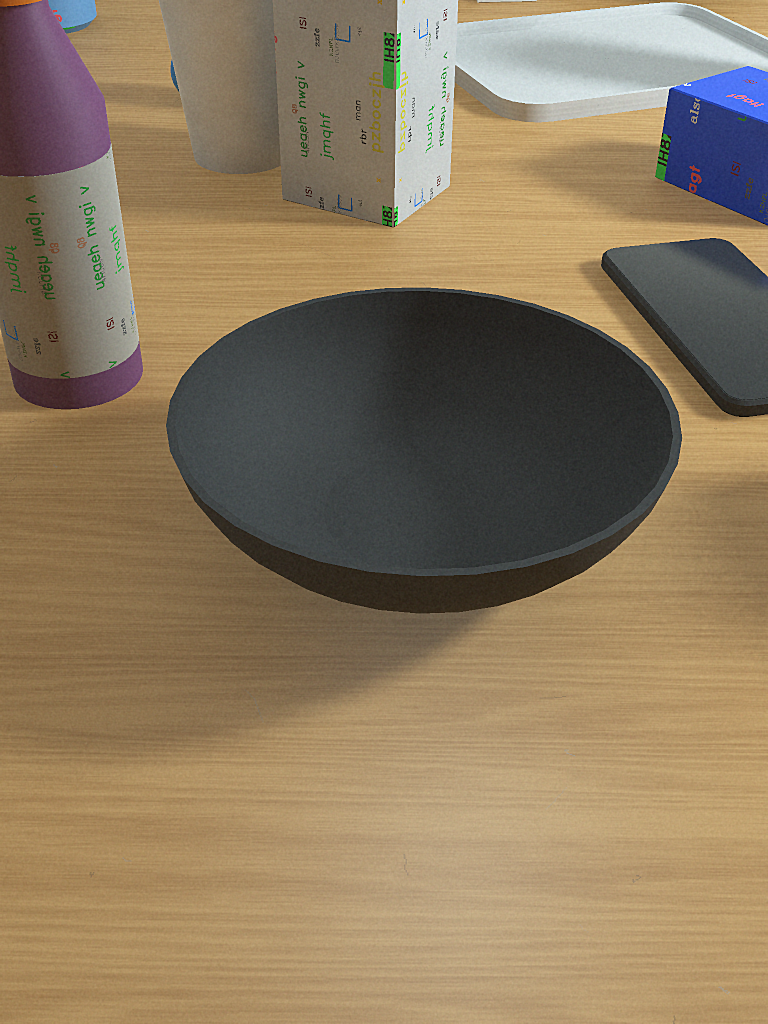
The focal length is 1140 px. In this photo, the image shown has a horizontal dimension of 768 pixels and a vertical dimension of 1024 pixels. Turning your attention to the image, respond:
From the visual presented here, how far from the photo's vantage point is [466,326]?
0.455m

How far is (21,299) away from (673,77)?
0.545 m

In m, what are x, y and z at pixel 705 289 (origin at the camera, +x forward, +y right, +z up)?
(0.543, 0.153, 0.106)

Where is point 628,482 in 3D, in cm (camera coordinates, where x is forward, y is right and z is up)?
(39.4, 8.4, 1.0)

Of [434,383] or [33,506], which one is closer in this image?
[33,506]

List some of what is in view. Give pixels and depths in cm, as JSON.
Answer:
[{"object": "phone", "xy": [703, 313], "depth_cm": 52.5}, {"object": "bowl", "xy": [423, 446], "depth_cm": 44.7}]

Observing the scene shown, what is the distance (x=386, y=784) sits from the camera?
0.325m

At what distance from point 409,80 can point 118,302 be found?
0.698 feet

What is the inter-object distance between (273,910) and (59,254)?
0.260 metres

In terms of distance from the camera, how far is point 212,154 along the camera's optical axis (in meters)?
0.663

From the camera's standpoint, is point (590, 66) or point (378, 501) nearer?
point (378, 501)

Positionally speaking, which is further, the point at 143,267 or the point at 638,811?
the point at 143,267

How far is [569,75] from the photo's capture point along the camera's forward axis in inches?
31.65

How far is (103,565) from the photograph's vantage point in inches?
15.63

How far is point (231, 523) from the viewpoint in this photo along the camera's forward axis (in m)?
0.338

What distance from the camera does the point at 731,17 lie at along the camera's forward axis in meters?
0.931

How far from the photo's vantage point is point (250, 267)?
575mm

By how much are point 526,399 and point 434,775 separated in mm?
174
